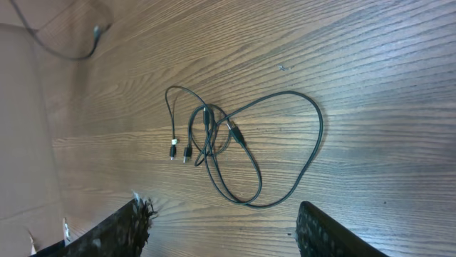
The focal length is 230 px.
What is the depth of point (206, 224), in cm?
47.0
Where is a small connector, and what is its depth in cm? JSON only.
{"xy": [235, 132], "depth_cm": 39.7}
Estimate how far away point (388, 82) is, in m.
0.276
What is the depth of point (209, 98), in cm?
42.6
